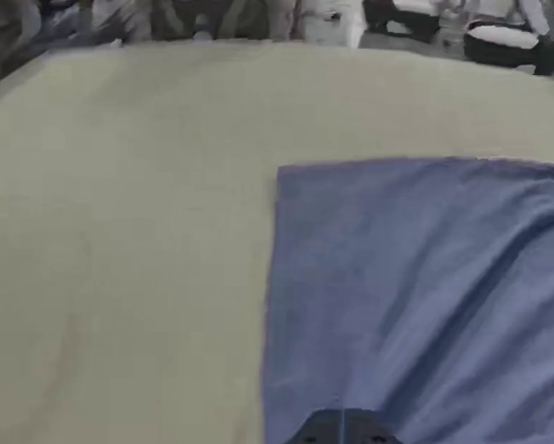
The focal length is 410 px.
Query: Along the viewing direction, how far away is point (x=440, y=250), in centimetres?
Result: 34.1 centimetres
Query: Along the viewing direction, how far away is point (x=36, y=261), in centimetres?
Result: 35.1 centimetres
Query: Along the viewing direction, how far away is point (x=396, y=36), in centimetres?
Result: 327.9 centimetres
